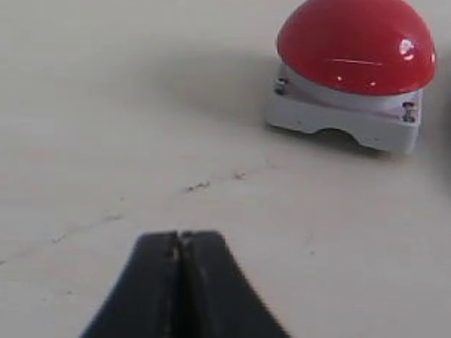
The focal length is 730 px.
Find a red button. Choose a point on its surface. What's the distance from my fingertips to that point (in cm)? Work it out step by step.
Where the fingertips would meet: pixel (180, 285), depth ≈ 12.0 cm
Red button: pixel (356, 39), depth ≈ 34.6 cm
Forward = object depth − fingertip depth = 34.6 − 12.0 = 22.6 cm
Right of the fingertips ≈ 8.6 cm
Down from the fingertips ≈ -5.7 cm
Total distance = √(forward² + right² + down²) = √(22.6² + 8.6² + (-5.7)²) = 24.8 cm
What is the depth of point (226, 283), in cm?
9.6
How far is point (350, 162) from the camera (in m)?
0.403
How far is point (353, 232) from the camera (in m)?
0.359
